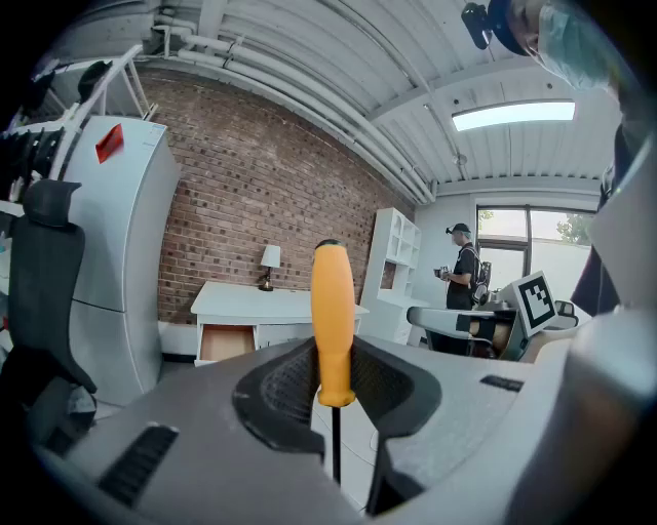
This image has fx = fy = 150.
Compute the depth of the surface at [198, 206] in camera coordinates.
0.97 m.
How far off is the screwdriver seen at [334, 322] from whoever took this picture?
The depth is 0.09 m.
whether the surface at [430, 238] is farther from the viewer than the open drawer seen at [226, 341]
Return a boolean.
True
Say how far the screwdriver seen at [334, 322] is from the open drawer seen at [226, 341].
I get 1.00 m.
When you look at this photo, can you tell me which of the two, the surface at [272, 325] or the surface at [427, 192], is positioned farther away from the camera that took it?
The surface at [427, 192] sits farther back.
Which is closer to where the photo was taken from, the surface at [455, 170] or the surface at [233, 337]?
It looks like the surface at [233, 337] is nearer.
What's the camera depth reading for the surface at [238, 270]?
1.21 m or so.
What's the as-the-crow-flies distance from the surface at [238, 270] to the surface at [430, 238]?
Straight line: 3.12 m.
